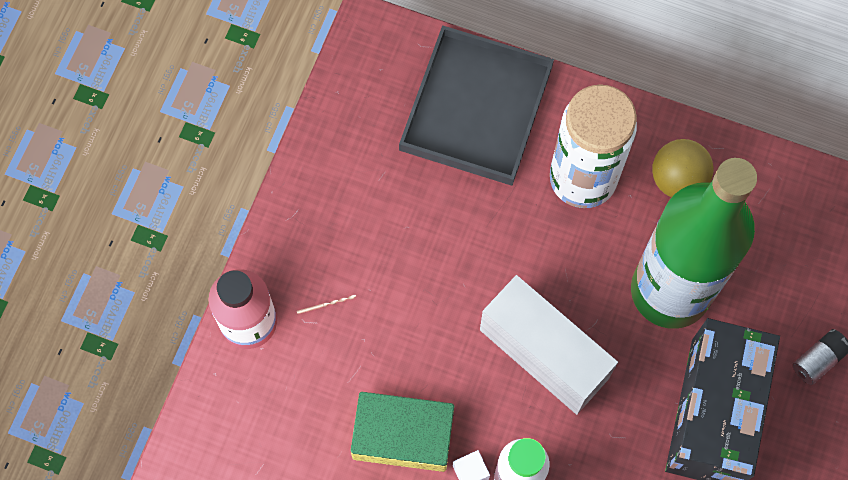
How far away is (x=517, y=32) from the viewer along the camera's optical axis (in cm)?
166.4

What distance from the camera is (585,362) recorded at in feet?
4.25

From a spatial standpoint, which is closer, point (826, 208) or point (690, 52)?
point (826, 208)

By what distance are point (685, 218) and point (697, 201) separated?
2.0 centimetres

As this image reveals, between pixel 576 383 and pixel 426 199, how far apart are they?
243 millimetres

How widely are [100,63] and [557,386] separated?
51.09 inches

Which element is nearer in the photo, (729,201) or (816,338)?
(729,201)

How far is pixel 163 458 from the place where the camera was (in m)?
1.34

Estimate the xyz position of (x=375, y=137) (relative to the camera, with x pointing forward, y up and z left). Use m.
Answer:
(1.435, 0.099, 0.047)

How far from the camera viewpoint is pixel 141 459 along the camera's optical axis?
4.386 ft

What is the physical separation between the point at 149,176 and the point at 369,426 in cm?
110.8

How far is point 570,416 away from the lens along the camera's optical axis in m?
1.35

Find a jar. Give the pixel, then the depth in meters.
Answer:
(592, 146), 1.269 meters

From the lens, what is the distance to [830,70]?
1486 millimetres

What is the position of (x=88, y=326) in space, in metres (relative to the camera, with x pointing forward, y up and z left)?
(2.239, -0.131, 0.507)

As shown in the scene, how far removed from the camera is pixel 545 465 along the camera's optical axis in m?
1.24

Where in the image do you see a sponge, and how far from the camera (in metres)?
[402, 431], 1.307 metres

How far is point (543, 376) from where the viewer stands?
1332mm

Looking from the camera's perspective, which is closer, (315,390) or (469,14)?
(315,390)
